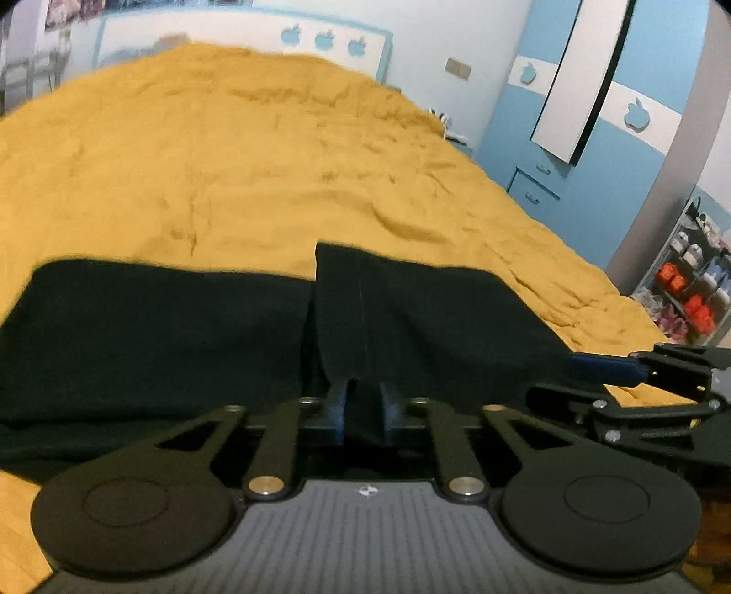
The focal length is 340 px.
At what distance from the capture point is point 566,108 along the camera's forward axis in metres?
1.30

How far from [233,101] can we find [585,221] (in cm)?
150.4

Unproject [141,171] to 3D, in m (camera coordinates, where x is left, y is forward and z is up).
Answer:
(0.330, 0.392, 0.191)

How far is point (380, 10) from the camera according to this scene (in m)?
1.30

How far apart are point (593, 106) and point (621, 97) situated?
6.81 inches

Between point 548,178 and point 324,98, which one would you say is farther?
point 548,178

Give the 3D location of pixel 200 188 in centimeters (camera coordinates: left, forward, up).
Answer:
(21.3, 38.2, 14.5)

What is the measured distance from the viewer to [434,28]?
1427 mm

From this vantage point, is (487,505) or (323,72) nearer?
(487,505)

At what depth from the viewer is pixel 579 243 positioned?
4.412 ft

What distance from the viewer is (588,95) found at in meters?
1.15

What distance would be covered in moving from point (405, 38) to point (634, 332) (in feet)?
6.03

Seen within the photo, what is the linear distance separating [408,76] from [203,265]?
1852mm

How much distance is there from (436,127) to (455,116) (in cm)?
90.4

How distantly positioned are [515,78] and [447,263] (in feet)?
6.61

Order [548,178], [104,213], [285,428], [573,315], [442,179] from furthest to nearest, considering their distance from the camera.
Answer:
[548,178] → [442,179] → [573,315] → [104,213] → [285,428]

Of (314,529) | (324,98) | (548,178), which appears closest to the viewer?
(314,529)

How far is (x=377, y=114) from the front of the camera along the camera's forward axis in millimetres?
1055

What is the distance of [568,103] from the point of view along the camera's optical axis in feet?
4.18

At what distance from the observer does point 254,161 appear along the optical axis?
48.1cm

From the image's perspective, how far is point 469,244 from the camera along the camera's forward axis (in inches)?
16.98

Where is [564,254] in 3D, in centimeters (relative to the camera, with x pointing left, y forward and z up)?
(-35.3, 52.7, 8.4)
